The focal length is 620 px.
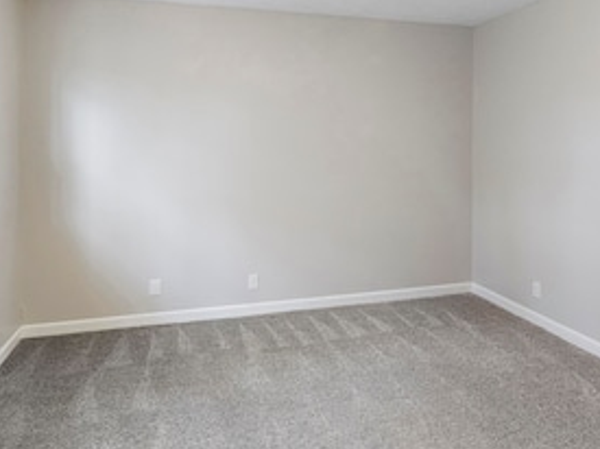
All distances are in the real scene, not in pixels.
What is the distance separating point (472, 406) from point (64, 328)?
3.17 m

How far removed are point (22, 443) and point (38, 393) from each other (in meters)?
0.66

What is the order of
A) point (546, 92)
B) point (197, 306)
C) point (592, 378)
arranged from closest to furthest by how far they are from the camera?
point (592, 378) < point (546, 92) < point (197, 306)

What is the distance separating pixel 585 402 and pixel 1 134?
12.8 feet

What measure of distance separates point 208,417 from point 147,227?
2.09 meters

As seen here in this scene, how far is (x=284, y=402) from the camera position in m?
3.45

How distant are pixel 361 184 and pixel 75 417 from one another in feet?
9.61

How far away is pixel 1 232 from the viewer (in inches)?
170

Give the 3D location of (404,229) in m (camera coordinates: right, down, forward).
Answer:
(0.98, 0.05, 5.52)

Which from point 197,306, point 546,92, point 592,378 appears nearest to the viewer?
point 592,378

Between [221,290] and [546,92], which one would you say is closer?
[546,92]

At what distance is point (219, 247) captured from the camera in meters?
5.17

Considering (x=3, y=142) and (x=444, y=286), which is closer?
(x=3, y=142)

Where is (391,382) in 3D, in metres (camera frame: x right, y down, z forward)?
(0.56, 0.93, 3.62)

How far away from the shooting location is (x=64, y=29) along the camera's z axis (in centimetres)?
481

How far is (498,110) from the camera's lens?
507cm

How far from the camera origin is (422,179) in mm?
5513

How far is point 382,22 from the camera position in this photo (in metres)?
5.33

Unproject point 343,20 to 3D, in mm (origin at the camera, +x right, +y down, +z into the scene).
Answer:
(405, -1732, 5252)

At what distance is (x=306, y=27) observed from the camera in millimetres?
5183

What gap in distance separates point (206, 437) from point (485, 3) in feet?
11.7

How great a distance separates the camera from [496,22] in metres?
5.07

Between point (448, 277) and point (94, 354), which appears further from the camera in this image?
point (448, 277)
